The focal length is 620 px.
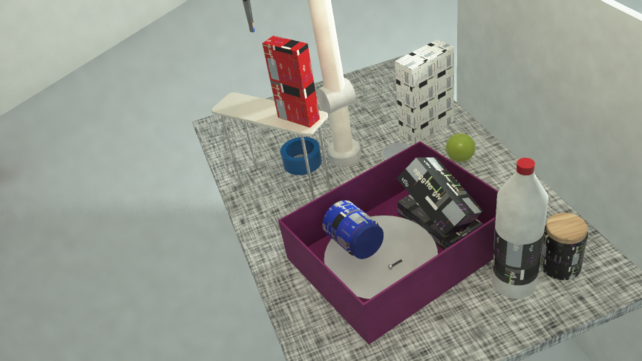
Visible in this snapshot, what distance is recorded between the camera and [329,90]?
1501 millimetres

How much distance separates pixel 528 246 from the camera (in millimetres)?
1140

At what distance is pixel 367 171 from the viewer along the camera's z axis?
4.628 ft

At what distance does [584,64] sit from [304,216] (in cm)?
78.5

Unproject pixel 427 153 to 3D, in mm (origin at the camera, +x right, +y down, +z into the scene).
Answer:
(250, -63, 1463)

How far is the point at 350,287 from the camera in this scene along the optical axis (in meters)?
1.287

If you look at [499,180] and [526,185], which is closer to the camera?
[526,185]

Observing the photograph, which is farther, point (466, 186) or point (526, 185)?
point (466, 186)

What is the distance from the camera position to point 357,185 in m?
1.412

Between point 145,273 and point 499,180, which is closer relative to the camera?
point 499,180

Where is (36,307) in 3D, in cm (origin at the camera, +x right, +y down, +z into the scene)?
(-111.7, 49.9, 243.7)

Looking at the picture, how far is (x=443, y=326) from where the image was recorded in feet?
3.962

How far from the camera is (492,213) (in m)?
1.352

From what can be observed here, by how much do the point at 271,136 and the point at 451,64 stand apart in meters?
0.537

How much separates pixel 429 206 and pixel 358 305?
0.886 feet

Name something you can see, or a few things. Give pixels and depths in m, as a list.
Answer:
- box (425, 90): 1.586 m
- jar (352, 229): 1.285 m

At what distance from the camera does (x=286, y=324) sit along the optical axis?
1.260m

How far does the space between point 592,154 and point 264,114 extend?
2.787 feet
